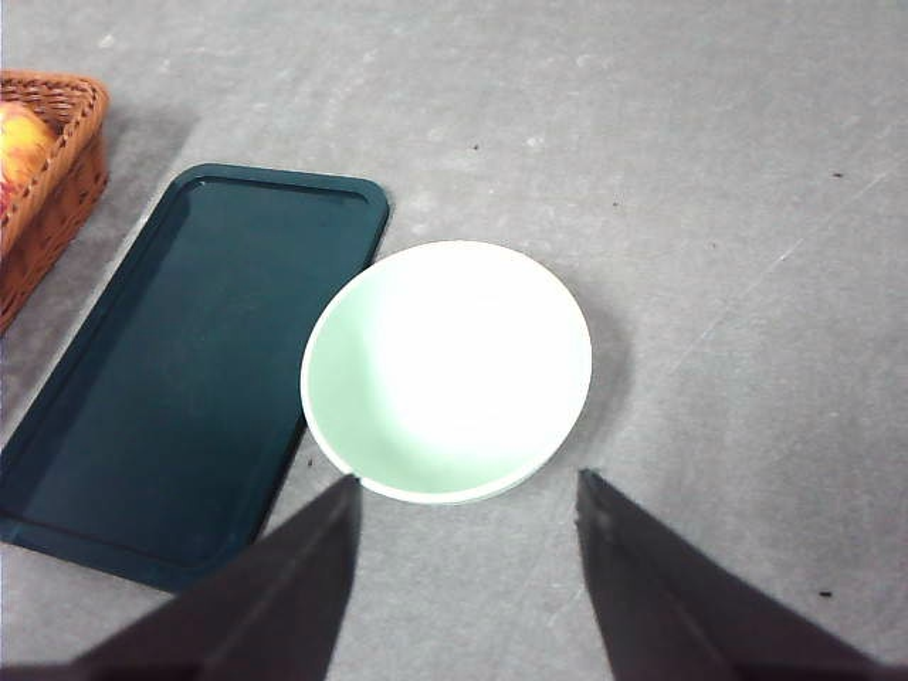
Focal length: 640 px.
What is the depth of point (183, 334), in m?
0.39
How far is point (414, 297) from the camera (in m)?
0.36
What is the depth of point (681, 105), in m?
0.43
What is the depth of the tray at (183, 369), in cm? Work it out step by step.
Physical size: about 26.5 cm
Opposite edges: (101, 570), (262, 170)
Size in the image = sqrt((262 - 101)^2 + (570 - 170)^2) = 431 px
Depth = focal length * physical size / size in the image = 640 * 26.5 / 431 = 39.4 cm
